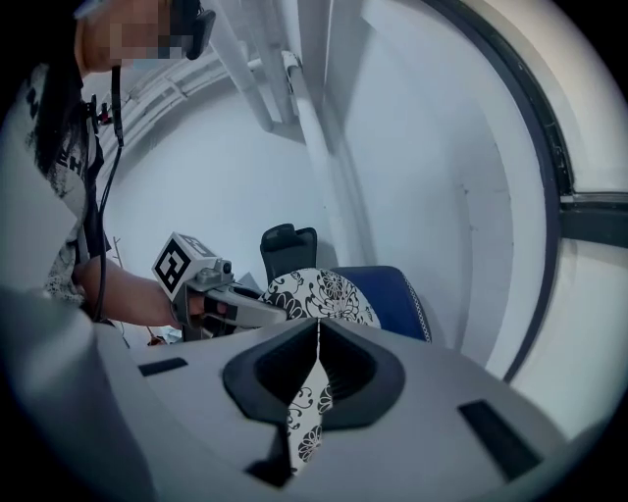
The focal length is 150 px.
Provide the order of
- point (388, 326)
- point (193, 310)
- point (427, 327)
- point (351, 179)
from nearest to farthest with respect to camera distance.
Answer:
point (193, 310)
point (427, 327)
point (388, 326)
point (351, 179)

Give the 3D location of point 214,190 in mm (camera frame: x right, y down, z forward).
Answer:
(-1007, -568, 1235)

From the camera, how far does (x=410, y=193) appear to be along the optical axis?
41.8cm

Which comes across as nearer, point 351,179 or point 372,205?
point 372,205

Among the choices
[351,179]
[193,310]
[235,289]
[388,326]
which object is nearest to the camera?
[193,310]

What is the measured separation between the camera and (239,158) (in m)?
1.191

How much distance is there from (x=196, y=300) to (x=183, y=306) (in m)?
0.019

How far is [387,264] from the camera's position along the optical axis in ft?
2.540

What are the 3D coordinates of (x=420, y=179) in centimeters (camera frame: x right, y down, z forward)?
(29.4, -19.6, 35.1)

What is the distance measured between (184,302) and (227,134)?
1.754 m

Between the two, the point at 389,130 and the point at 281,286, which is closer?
the point at 281,286

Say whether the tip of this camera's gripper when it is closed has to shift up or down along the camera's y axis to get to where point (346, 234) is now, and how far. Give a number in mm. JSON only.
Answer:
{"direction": "up", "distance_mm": 124}

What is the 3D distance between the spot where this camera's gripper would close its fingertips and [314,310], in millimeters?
76

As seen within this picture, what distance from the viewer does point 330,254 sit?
1.322 meters

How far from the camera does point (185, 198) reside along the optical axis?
1243mm

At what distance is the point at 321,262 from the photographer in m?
1.333

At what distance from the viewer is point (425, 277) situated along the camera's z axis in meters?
0.444

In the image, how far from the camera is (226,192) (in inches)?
48.78

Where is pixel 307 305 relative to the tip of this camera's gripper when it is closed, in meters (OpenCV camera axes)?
(-0.005, 0.020, 0.075)

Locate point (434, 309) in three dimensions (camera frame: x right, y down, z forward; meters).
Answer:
(0.399, 0.208, 0.408)

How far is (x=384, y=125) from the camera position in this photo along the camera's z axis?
406 millimetres

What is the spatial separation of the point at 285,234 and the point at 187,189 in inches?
49.90

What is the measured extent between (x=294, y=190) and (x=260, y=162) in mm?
432

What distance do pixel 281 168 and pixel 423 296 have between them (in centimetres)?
136.4

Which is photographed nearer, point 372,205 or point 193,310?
point 193,310

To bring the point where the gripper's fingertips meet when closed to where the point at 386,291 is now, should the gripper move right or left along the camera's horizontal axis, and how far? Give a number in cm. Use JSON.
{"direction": "right", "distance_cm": 21.4}

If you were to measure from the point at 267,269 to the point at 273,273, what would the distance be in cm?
6.6
